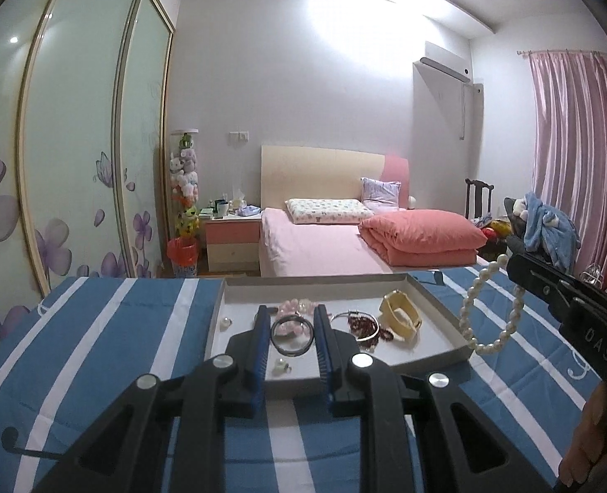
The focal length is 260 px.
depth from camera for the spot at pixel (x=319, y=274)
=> 117.5 centimetres
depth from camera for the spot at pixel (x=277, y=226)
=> 180.5 centimetres
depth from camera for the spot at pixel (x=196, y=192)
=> 196.0 centimetres
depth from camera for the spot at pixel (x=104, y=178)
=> 101.8 centimetres
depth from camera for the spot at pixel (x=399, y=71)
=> 207.3 centimetres
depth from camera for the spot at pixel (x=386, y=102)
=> 216.9 centimetres
